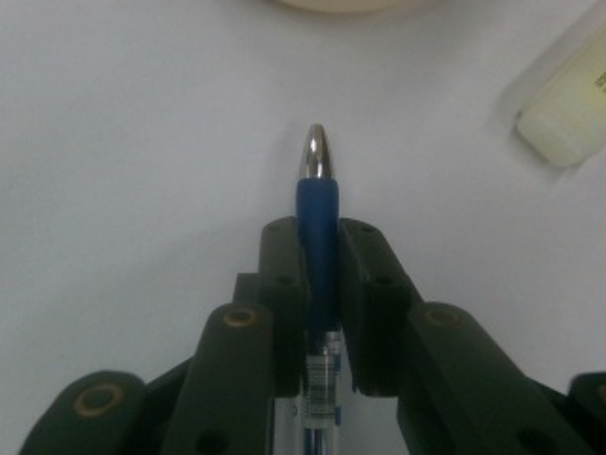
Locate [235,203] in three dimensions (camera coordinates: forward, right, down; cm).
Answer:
(11.6, -1.9, -0.7)

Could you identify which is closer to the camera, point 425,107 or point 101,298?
point 101,298

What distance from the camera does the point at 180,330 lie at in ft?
0.349

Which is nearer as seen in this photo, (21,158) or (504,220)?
(21,158)

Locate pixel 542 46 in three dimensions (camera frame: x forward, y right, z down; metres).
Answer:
(0.147, 0.083, -0.063)

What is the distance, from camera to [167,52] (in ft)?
0.399

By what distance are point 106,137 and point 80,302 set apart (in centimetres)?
4.6

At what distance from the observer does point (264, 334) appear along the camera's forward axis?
0.210 feet

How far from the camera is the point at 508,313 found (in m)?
0.124

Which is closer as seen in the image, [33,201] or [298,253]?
[298,253]

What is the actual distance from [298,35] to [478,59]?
0.061m

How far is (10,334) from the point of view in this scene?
0.325 feet

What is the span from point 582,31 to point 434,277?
10.8 centimetres

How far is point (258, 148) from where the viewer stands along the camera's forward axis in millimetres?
121

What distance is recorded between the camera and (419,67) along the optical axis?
0.136m

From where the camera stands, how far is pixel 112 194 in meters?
0.110

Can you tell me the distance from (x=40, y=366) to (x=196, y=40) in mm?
101

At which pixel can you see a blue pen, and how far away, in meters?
(317, 190), 0.093 meters
